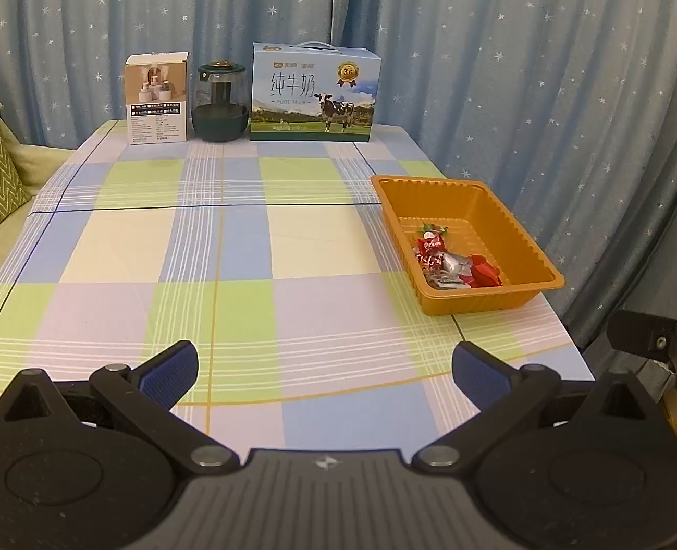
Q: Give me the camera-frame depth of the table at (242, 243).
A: ~0.536 metres
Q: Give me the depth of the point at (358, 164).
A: ~0.772 metres
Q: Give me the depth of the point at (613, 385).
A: ~0.074 metres
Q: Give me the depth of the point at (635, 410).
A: ~0.067 metres
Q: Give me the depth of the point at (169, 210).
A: ~0.569 metres
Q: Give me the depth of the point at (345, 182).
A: ~0.704 metres
